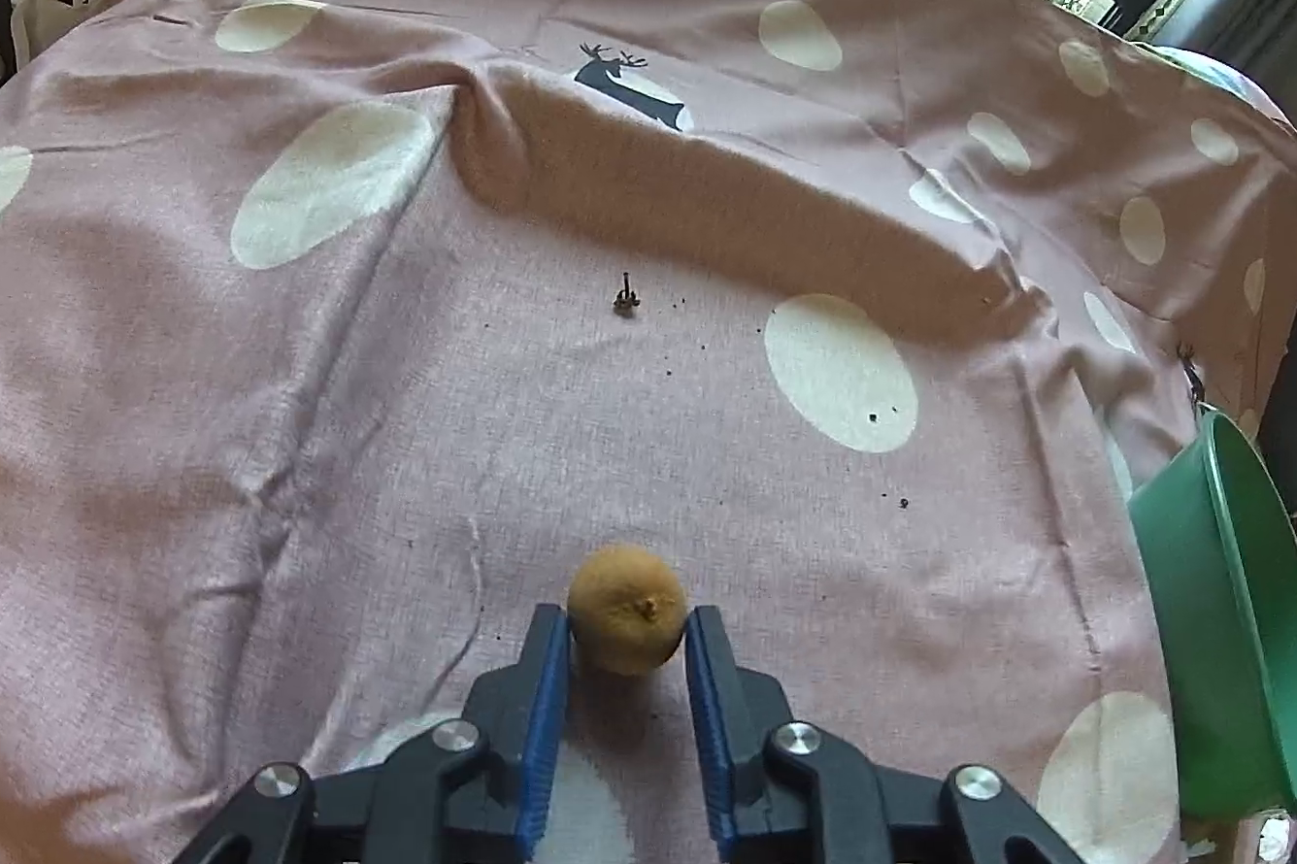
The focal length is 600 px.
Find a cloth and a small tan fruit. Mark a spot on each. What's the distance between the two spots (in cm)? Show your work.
Cloth: pixel (251, 382), depth ≈ 10.1 cm
Small tan fruit: pixel (623, 596), depth ≈ 11.2 cm
Difference in the image plane ≈ 8.6 cm
Depth difference = 11.2 - 10.1 = 1.1 cm
Distance = √(difference in the image plane² + depth difference²) = √(8.6² + 1.1²) = 8.7 cm
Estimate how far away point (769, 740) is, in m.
0.078
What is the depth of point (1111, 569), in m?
0.167
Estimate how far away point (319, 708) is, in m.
0.096
